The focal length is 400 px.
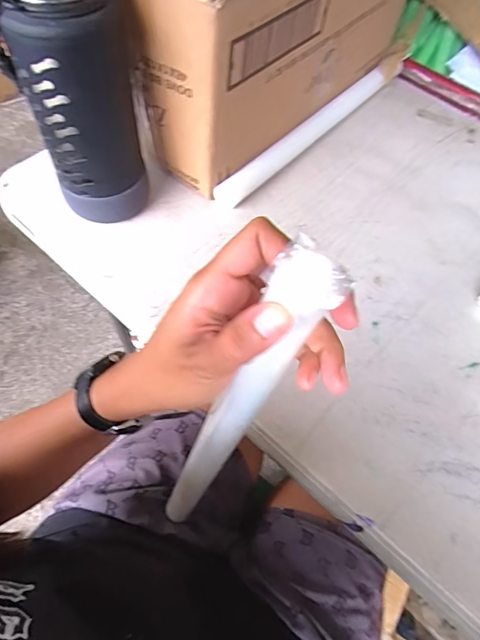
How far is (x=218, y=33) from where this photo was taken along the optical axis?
334mm

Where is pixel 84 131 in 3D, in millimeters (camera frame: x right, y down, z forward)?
(-140, -169, 361)

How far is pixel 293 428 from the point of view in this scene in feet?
1.218

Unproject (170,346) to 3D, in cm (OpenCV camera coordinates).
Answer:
(-3.5, 1.3, 20.4)

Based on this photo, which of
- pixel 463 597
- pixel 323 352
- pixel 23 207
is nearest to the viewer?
pixel 323 352

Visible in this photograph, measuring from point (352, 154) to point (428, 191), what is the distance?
11.7 cm

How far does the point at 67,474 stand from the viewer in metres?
0.325

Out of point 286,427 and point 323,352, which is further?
point 286,427

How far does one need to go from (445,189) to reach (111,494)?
0.582 m

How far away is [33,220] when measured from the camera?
493mm

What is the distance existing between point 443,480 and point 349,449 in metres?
0.085

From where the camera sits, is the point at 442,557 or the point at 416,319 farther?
the point at 416,319

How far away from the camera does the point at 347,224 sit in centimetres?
50.2

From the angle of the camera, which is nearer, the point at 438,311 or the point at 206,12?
the point at 206,12

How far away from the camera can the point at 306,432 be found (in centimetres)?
37.0

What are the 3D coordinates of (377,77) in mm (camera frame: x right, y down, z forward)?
(219, -385, 638)

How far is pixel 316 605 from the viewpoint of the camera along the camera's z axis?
42.8 cm

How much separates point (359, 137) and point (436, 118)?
0.482 ft

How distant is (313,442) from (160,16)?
1.298 ft

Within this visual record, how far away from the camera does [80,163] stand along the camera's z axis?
38.5 centimetres

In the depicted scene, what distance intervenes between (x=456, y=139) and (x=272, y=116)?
0.320 metres

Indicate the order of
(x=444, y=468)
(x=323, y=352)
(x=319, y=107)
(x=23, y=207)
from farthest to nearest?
1. (x=319, y=107)
2. (x=23, y=207)
3. (x=444, y=468)
4. (x=323, y=352)

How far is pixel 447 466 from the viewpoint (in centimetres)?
36.3
